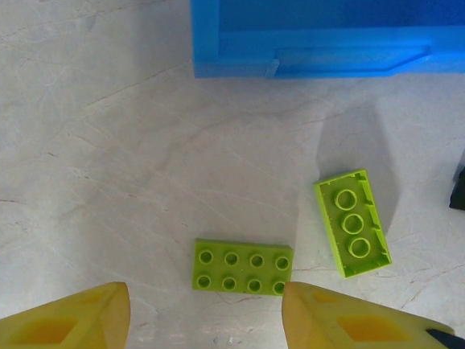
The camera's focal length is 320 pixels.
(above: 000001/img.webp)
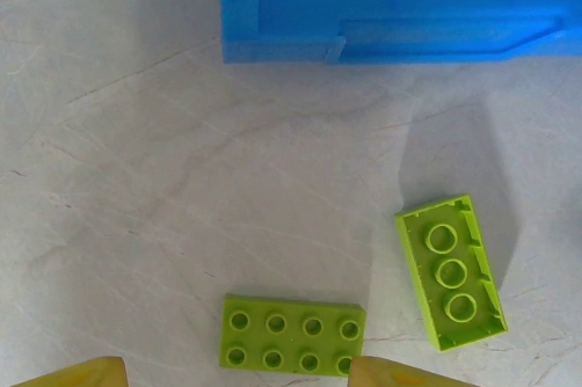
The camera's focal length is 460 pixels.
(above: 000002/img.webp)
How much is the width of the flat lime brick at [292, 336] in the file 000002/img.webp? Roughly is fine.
Probably around 0.03 metres.
